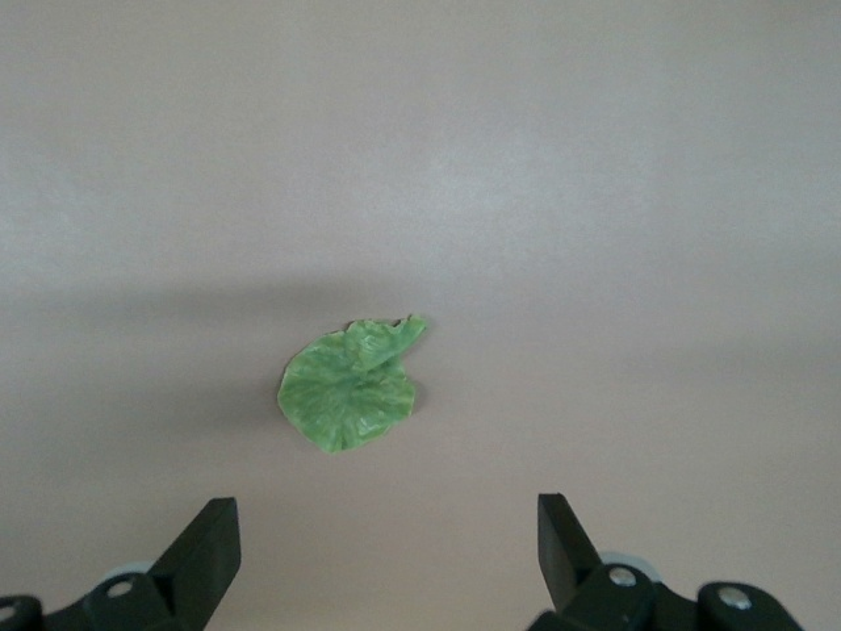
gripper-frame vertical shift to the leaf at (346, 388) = 35 mm down
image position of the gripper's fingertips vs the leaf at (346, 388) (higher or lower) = lower
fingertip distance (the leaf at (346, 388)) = 287 mm
